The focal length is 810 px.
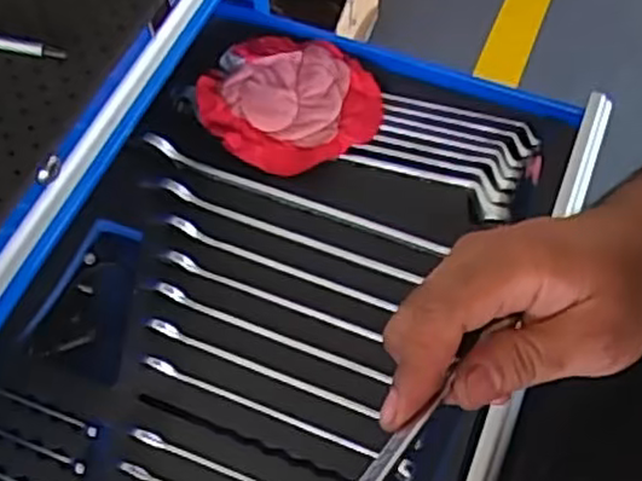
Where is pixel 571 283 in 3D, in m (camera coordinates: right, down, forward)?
(0.095, 0.016, 0.301)

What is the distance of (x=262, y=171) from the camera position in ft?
2.315

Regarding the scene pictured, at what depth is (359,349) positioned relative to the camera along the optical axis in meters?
0.629

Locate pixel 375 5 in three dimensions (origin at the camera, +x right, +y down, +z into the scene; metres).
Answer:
(0.125, -0.538, 1.844)

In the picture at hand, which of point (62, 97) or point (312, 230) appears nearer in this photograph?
point (62, 97)

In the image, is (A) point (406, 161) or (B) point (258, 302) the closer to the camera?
(B) point (258, 302)

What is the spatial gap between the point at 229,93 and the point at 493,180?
0.250m

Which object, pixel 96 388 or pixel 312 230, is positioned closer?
pixel 96 388

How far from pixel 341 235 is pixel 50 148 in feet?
0.802

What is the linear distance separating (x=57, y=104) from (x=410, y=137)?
0.316 metres

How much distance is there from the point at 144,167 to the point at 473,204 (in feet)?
0.941

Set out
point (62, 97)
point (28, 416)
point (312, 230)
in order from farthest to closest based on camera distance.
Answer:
point (312, 230) > point (28, 416) > point (62, 97)

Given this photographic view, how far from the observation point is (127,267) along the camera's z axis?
0.699m

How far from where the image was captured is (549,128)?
0.735 meters

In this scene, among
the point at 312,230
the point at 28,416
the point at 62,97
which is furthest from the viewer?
the point at 312,230

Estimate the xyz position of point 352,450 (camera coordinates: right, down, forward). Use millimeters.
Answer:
(23, 154, 591)

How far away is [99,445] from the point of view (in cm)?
60.0

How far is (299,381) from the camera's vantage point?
0.620 meters

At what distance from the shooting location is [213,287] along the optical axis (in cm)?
65.5

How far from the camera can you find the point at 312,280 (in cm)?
66.1

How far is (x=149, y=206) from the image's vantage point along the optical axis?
27.41 inches

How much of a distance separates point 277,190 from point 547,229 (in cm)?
39.5

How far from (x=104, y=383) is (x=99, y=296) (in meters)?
0.096
